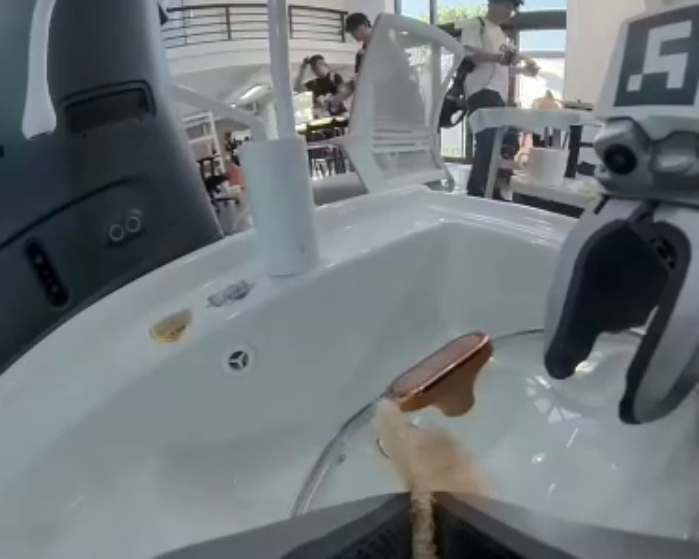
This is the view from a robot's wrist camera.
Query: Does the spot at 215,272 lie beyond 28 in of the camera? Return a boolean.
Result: False
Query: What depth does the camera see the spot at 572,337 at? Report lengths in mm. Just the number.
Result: 123
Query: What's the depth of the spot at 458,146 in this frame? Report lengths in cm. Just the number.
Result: 468.1
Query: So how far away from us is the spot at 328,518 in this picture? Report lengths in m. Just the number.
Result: 0.070
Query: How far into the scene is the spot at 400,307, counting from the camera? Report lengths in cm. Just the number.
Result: 32.6
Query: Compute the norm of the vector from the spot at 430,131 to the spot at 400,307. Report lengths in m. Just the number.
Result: 0.952
